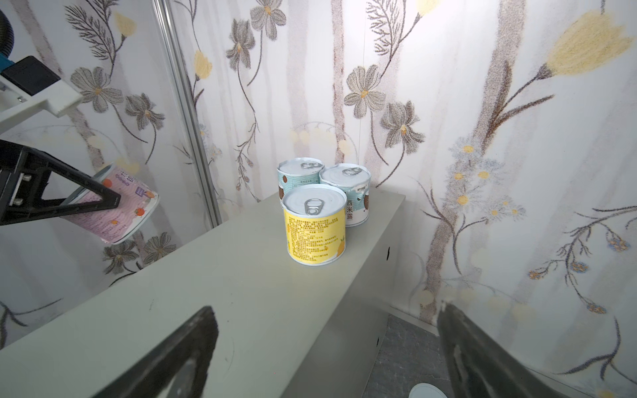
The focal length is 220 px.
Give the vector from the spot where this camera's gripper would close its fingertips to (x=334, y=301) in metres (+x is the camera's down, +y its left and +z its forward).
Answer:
(0.048, -0.009, 0.120)

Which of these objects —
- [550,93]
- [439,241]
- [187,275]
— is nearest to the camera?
[187,275]

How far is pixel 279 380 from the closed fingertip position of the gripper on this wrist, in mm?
104

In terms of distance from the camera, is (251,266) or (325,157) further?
(325,157)

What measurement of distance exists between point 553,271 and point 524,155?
22.4cm

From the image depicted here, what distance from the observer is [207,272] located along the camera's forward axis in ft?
0.818

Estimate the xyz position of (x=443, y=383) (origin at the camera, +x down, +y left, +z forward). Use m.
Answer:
(0.368, -0.237, 0.458)

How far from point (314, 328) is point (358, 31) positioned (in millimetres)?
489

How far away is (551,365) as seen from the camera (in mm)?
481

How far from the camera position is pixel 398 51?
1.407ft

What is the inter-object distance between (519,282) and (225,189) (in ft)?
2.918

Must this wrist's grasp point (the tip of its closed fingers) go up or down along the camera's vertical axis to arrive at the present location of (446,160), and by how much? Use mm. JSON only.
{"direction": "up", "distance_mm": 108}

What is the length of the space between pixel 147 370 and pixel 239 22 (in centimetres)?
69.7

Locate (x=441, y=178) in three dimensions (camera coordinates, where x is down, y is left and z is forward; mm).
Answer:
(-24, -238, 472)

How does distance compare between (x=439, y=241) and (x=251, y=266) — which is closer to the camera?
(x=251, y=266)

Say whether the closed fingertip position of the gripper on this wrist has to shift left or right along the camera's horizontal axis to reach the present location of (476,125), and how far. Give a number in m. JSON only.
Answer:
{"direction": "right", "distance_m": 0.272}

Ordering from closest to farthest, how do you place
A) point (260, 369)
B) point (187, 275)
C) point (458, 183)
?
1. point (260, 369)
2. point (187, 275)
3. point (458, 183)

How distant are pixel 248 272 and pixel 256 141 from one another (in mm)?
511

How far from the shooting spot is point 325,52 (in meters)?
0.495

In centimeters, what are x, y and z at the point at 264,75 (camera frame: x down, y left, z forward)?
(-28.4, 16.5, 59.0)

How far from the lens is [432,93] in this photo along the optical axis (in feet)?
1.396

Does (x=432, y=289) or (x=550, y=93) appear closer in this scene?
(x=550, y=93)

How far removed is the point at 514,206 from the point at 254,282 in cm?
47.2

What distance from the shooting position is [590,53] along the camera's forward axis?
0.313 metres

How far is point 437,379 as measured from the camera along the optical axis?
46.5 cm

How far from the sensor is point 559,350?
46.3 centimetres

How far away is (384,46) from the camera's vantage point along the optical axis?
43.7cm
